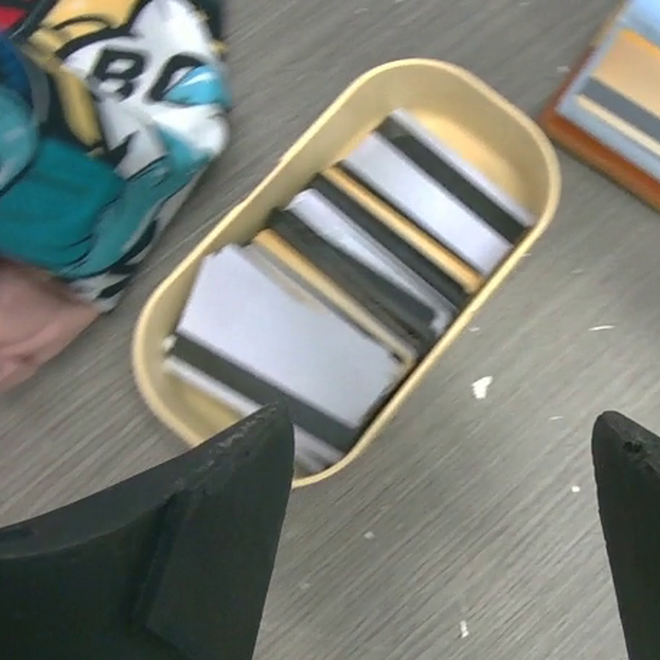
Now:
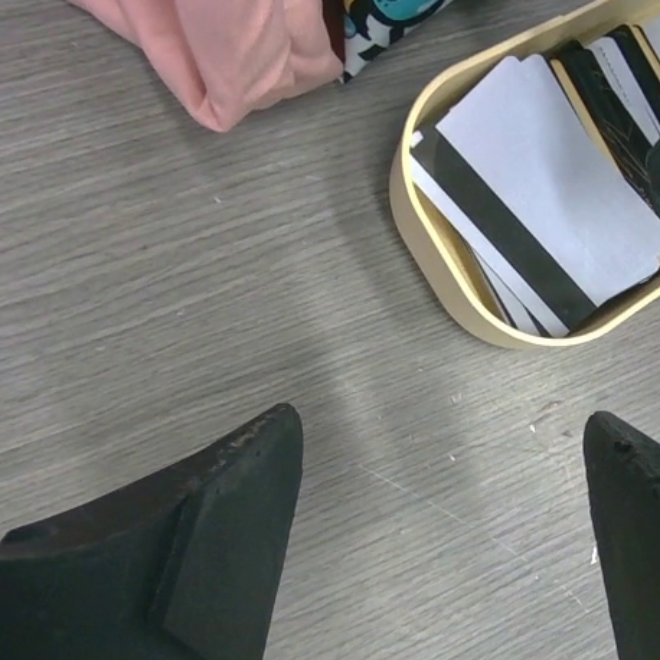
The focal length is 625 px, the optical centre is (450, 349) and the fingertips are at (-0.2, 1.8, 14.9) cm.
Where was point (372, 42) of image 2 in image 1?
[99, 288]
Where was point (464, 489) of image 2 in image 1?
[324, 609]
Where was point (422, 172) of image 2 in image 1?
[188, 366]
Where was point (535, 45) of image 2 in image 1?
[227, 236]
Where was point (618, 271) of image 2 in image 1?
[359, 393]
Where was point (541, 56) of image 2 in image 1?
[234, 243]
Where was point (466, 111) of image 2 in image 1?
[195, 308]
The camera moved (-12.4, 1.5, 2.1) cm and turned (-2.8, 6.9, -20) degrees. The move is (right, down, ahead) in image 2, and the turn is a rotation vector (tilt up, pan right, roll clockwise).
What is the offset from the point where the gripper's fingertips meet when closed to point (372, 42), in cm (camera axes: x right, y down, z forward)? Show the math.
Same point in image 1: (99, 288)
Lens distortion: small
Without the rotation = (99, 288) rotated by (2.8, -6.9, 20) degrees = (42, 111)
Shift in x = 42 - 372 = -330 px
Pixels from centre = 42 - 450 = -408 px
Depth = (focal length * move right - pixels from centre * move ahead) / shift = (625 * (-12.4) - (-408) * 2.1) / (-330) = (-7750 - (-856.8)) / (-330) = -6893.2 / (-330) = 20.9 cm
Right of the camera = (x - centre x) * depth / focal length = (372 - 450) * 20.9 / 625 = -2.6 cm
Down from the camera = (y - centre y) * depth / focal length = (42 - 349) * 20.9 / 625 = -10.3 cm
From the fingertips = (right, down, depth) - fingertips = (-2.6, -10.3, 20.9) - (-0.2, 1.8, 14.9) = (-2.4, -12.1, 6.0) cm
Would closing now pinch that exact spot? no
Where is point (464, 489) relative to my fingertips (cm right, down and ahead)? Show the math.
Same point in image 1: (324, 609)
Lens distortion: small
Without the rotation = (324, 609) rotated by (2.8, -6.9, 20) degrees = (168, 511)
Shift in x = 168 - 464 = -296 px
Pixels from centre = 168 - 450 = -282 px
Depth = (focal length * move right - pixels from centre * move ahead) / shift = (625 * (-12.4) - (-282) * 2.1) / (-296) = (-7750 - (-592.2)) / (-296) = -7157.8 / (-296) = 24.2 cm
Right of the camera = (x - centre x) * depth / focal length = (464 - 450) * 24.2 / 625 = 0.5 cm
Down from the camera = (y - centre y) * depth / focal length = (489 - 349) * 24.2 / 625 = 5.4 cm
From the fingertips = (right, down, depth) - fingertips = (0.5, 5.4, 24.2) - (-0.2, 1.8, 14.9) = (0.7, 3.6, 9.3) cm
Would closing now pinch that exact spot? no
